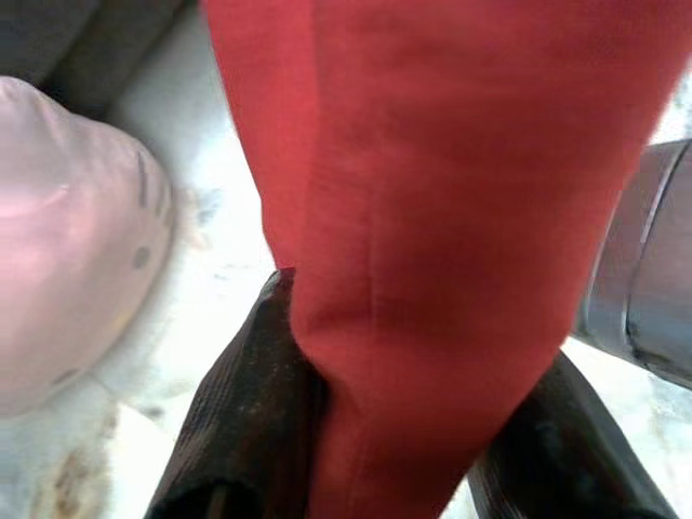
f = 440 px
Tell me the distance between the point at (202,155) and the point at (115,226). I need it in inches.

8.9

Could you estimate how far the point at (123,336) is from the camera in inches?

26.9

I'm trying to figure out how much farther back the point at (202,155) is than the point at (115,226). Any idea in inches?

7.3

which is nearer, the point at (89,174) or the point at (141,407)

point at (89,174)

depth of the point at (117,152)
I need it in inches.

20.9

